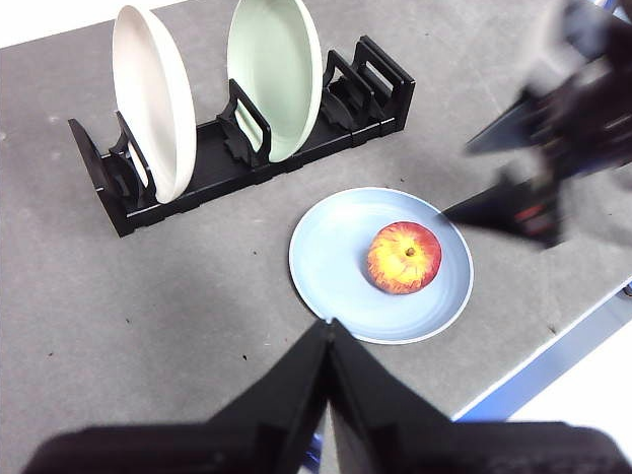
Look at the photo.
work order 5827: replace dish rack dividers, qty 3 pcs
Tell me if point column 498, row 380 is farther away than point column 260, row 47. Return JSON.
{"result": false}
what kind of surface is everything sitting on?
a flat grey surface
Which one is more distant from the lens: point column 135, row 350 or point column 619, row 230? Return JSON.
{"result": "point column 619, row 230"}
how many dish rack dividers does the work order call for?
3 pcs
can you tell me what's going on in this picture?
a red and yellow apple sits on a light blue plate next to a black rack holding two upright plates, with dark gripper parts in view.
